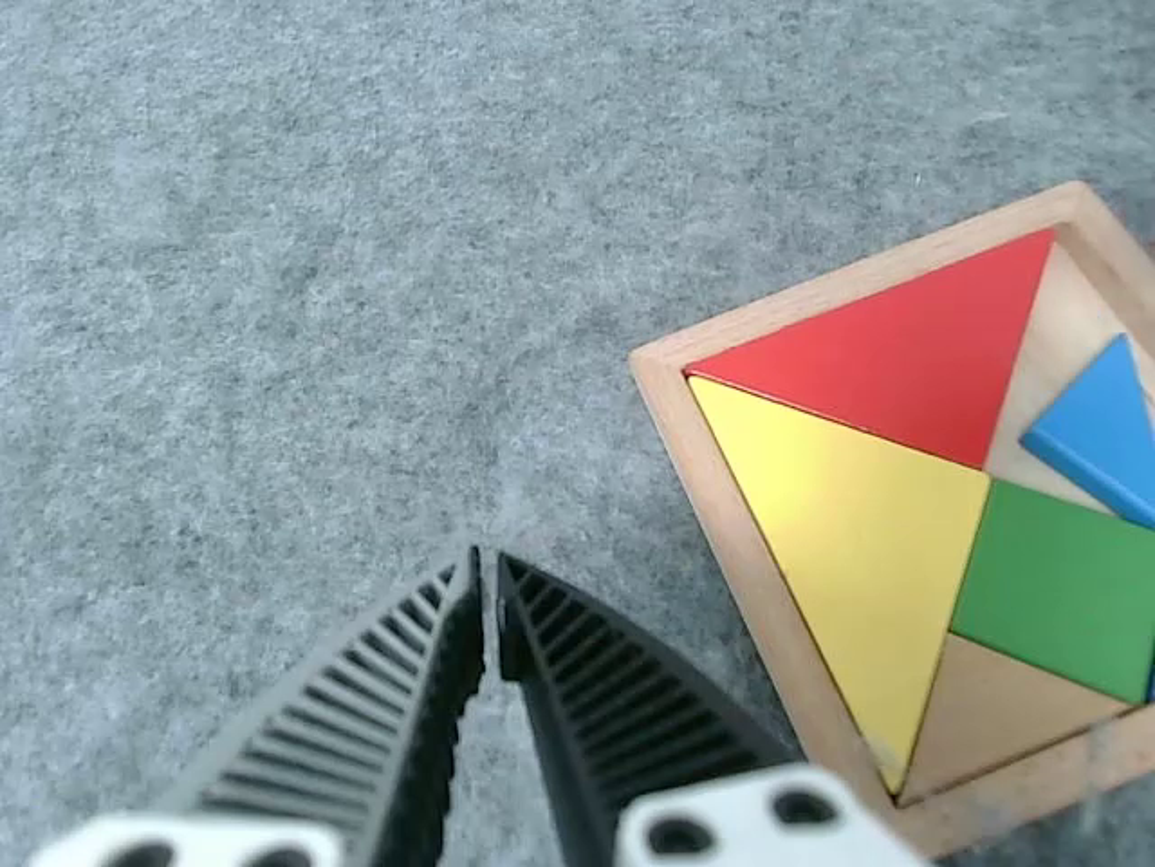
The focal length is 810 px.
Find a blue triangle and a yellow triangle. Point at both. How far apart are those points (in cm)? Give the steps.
Blue triangle: at (1096, 438), depth: about 17.9 cm
Yellow triangle: at (868, 519), depth: about 17.8 cm
Gap across the image: about 5.3 cm
Depth gap = 17.9 - 17.8 = 0.1 cm
Distance = sqrt(gap across the image^2 + depth gap^2) = sqrt(5.3^2 + 0.1^2) = 5.3 cm
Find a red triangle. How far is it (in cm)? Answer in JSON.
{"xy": [908, 365], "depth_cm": 19.2}
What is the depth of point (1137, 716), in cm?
15.6
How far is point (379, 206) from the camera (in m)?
0.24
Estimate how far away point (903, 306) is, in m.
0.20
